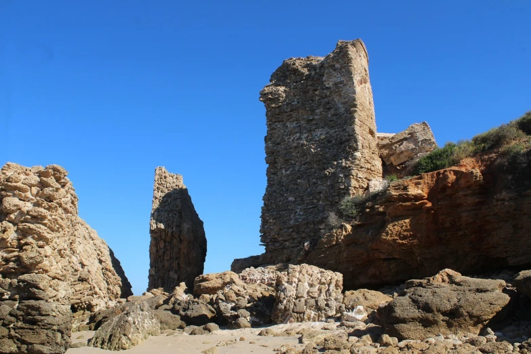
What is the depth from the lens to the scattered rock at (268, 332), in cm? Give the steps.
Edges: (258, 333), (276, 332)
Real size across the line of sight ≈ 29.3 cm
Size in pixels = √((276 - 258)² + (333 - 332)²) = 18 px
Focal length ≈ 530 px
Depth = focal length × real size / size in pixels = 530 × 29.3 / 18 = 862.7 cm
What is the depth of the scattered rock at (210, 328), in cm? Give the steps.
Edges: (204, 330), (217, 325)
Real size across the line of sight ≈ 25.1 cm
Size in pixels = √((217 - 204)² + (330 - 325)²) = 14 px
Depth = focal length × real size / size in pixels = 530 × 25.1 / 14 = 950.2 cm
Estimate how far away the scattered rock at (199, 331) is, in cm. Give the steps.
Edges: (189, 333), (207, 332)
Real size across the line of sight ≈ 31.8 cm
Size in pixels = √((207 - 189)² + (333 - 332)²) = 18 px
Depth = focal length × real size / size in pixels = 530 × 31.8 / 18 = 936.3 cm
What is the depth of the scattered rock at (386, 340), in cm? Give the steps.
Edges: (378, 340), (398, 340)
Real size across the line of sight ≈ 24.8 cm
Size in pixels = 398 - 378 = 20 px
Depth = focal length × real size / size in pixels = 530 × 24.8 / 20 = 657.2 cm
